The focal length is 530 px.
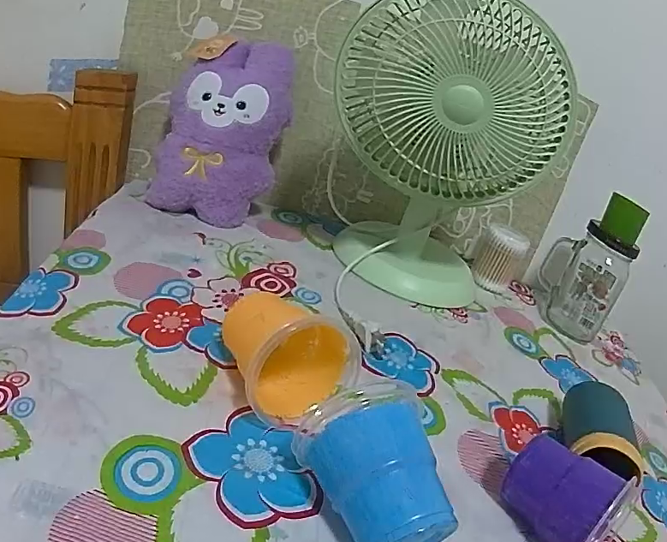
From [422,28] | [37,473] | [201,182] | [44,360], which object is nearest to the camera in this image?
[37,473]

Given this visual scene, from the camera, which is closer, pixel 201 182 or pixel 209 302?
pixel 209 302

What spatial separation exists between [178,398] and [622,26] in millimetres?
694

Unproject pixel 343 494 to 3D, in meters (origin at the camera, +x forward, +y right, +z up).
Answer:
(0.244, 0.007, -0.110)

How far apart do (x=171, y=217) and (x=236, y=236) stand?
0.079 meters

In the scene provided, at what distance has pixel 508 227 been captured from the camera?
0.656m

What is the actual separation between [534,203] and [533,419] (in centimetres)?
35.8

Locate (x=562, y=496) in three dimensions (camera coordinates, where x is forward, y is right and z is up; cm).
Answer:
(27.2, 14.1, -12.4)

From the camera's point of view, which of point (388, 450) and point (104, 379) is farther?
point (104, 379)

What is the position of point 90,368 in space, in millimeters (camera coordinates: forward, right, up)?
(318, -161, -60)

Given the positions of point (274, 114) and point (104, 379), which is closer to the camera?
point (104, 379)

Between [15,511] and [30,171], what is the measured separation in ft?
1.830

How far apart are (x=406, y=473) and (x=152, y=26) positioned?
22.92 inches

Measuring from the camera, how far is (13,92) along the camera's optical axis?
1.924ft

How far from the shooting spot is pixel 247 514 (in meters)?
0.253

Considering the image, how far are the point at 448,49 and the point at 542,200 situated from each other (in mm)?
337

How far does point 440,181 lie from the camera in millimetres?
475

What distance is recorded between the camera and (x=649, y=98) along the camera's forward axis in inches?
24.13

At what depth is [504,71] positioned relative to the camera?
418 mm

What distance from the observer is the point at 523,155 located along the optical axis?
1.488ft

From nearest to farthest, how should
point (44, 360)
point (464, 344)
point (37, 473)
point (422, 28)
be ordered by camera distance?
point (37, 473) → point (44, 360) → point (422, 28) → point (464, 344)

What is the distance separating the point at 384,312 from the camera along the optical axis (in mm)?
505

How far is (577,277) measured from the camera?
590mm
